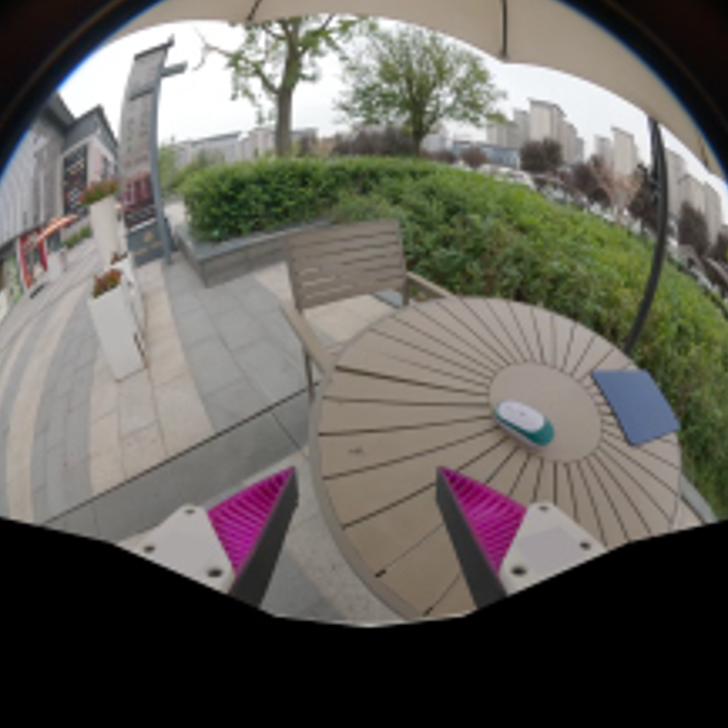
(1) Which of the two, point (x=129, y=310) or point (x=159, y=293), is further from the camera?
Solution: Point (x=159, y=293).
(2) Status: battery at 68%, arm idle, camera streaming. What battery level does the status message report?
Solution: 68%
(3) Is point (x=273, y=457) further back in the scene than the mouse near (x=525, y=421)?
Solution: Yes.
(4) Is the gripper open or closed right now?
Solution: It's open.
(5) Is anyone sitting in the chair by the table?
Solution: No, the chair is empty.
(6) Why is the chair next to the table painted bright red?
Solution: The chair isn't red; it's a greyish-brown colour.
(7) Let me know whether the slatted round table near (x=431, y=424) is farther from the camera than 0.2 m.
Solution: Yes.
